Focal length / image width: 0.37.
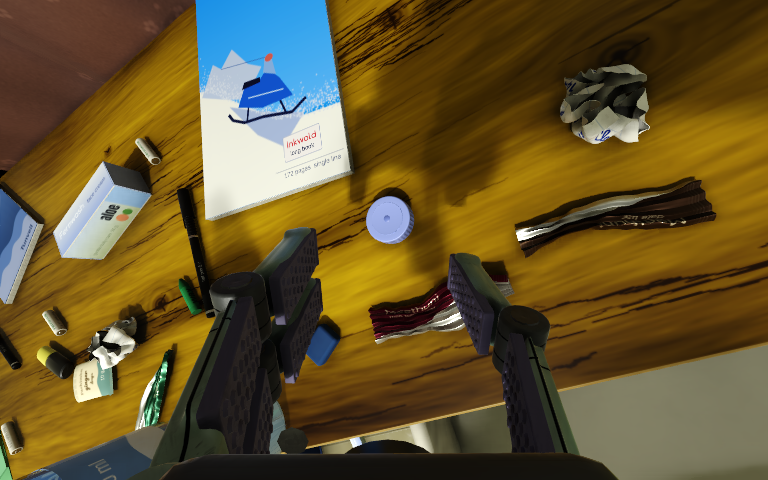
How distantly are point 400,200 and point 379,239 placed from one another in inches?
1.27

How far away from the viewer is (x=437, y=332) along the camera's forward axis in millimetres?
208

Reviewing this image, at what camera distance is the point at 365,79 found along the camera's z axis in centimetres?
25.8

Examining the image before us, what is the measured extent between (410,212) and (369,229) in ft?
0.109

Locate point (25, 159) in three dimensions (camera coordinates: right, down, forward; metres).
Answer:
(-0.571, -0.128, 0.479)

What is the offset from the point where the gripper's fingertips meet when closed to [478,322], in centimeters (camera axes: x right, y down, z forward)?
(3.2, 0.7, -2.8)

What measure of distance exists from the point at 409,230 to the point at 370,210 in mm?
33

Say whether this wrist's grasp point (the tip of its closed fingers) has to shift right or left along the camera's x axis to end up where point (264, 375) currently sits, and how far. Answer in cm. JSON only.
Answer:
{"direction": "left", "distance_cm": 3.6}

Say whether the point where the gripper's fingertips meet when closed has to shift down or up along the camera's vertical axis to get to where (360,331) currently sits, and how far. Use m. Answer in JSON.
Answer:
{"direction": "down", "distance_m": 0.049}

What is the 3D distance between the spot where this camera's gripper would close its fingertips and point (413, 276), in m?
0.091

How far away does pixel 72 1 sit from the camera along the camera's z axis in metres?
0.320

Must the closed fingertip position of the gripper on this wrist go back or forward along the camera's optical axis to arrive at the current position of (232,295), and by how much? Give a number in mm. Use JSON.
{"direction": "back", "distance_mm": 47}

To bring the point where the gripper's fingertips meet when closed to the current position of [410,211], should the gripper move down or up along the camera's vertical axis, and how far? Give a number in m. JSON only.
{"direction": "up", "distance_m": 0.042}

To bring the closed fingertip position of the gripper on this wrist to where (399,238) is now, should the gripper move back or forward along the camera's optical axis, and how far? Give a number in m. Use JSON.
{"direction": "forward", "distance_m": 0.087}

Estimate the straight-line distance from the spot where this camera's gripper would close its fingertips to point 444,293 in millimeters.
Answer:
85

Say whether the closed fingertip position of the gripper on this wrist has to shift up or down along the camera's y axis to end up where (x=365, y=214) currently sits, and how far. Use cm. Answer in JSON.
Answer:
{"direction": "up", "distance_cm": 4.1}

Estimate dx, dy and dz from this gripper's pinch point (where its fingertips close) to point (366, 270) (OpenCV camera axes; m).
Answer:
(-0.014, 0.003, 0.103)

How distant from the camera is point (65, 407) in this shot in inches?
14.02

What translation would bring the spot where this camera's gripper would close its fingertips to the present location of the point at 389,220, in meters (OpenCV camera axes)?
(0.004, -0.035, 0.088)

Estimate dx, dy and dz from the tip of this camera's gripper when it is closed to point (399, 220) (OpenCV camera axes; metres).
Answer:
(0.011, -0.035, 0.085)
